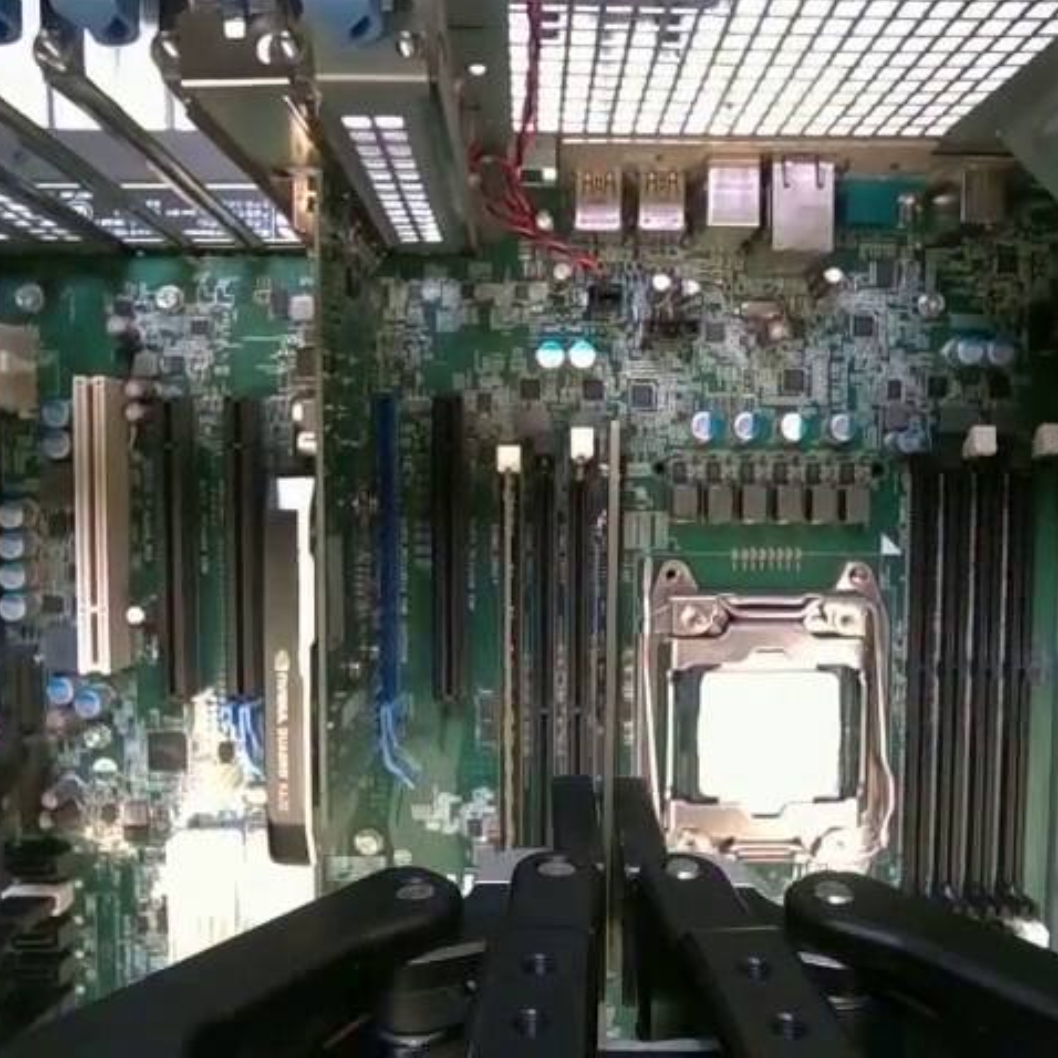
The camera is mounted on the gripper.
### Before I do anything, I need to know how wide the processor socket near (769, 682) is. Answer in inches. Answer in JSON.
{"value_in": 2.8}

### Range to the motherboard near (386, 543) (inches)? Answer in JSON.
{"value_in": 10.2}

### What's the range from the camera to the processor socket near (769, 682) (inches)? Answer in JSON.
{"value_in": 10.2}

